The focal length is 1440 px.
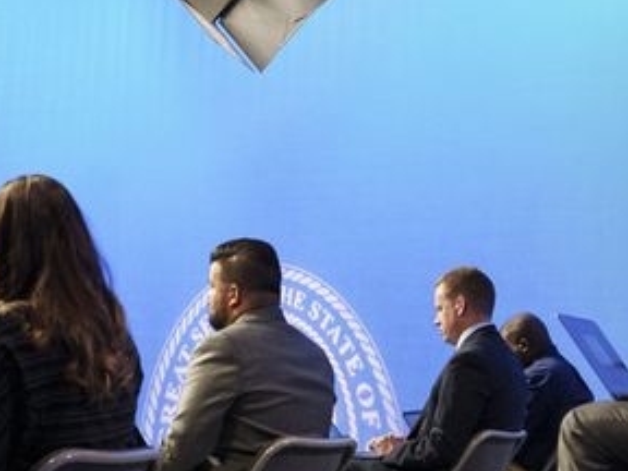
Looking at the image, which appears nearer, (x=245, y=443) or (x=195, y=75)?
(x=245, y=443)

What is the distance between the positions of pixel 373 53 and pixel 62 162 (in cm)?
233

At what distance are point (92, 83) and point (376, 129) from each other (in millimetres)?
2118

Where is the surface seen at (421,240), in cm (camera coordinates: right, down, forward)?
(61, 3, 836)

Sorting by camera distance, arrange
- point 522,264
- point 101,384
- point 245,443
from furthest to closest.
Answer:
point 522,264, point 245,443, point 101,384

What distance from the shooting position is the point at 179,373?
883 cm

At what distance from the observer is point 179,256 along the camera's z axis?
9.07m

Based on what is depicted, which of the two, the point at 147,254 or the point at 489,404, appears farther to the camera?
the point at 147,254

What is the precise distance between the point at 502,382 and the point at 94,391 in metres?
2.19

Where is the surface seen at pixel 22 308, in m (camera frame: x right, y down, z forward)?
(-0.57, 0.14, 2.79)

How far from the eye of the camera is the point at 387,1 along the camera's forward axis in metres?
8.67

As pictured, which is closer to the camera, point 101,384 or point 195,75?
point 101,384

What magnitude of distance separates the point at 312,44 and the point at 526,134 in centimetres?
146

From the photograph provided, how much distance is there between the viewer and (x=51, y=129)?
9660 mm

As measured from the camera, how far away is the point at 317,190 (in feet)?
28.5

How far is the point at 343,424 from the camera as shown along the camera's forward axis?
331 inches

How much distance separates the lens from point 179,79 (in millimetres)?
9223

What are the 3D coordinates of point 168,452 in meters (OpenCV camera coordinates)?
(-0.39, 0.58, 3.83)

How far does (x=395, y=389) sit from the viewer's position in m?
8.30

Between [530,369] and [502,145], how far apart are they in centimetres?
274

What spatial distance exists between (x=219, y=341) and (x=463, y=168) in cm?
456

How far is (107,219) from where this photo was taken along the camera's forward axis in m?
9.32

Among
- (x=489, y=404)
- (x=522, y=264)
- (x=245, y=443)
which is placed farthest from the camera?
(x=522, y=264)
